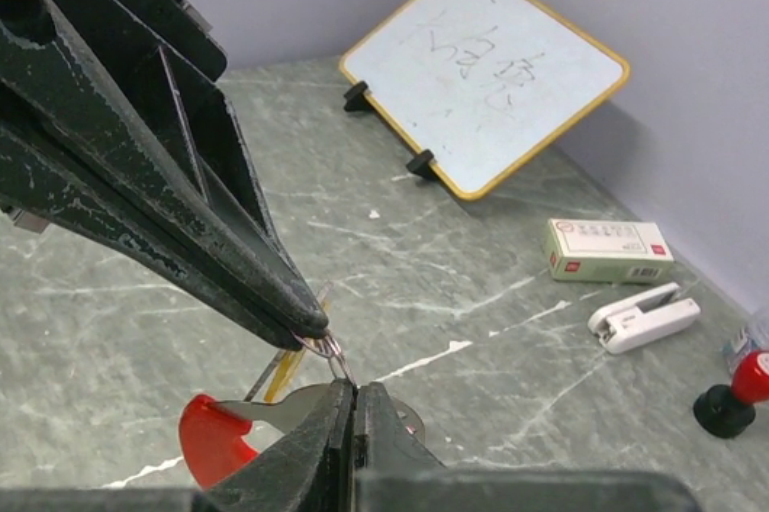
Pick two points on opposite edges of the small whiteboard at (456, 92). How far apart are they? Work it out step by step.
Physical size: about 21.2 cm
Edges: (403, 137), (552, 12)
Apparent size = sqrt((552 - 403)^2 + (137 - 12)^2) = 194 px
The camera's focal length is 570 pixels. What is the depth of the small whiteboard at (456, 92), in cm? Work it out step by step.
Distance = focal length * physical size / apparent size = 570 * 21.2 / 194 = 62.3 cm
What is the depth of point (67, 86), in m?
0.103
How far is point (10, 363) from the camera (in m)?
0.426
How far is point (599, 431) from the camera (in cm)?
45.2
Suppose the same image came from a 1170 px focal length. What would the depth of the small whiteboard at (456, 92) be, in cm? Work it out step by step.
Distance = focal length * physical size / apparent size = 1170 * 21.2 / 194 = 127.9 cm
